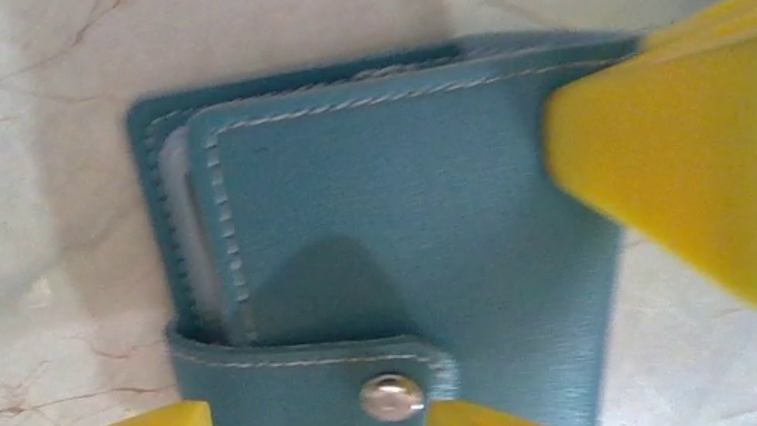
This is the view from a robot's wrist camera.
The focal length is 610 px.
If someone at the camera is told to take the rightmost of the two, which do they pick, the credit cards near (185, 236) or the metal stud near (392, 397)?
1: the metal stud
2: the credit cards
1

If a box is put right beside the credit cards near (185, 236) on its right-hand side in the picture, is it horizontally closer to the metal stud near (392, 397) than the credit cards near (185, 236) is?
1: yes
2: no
1

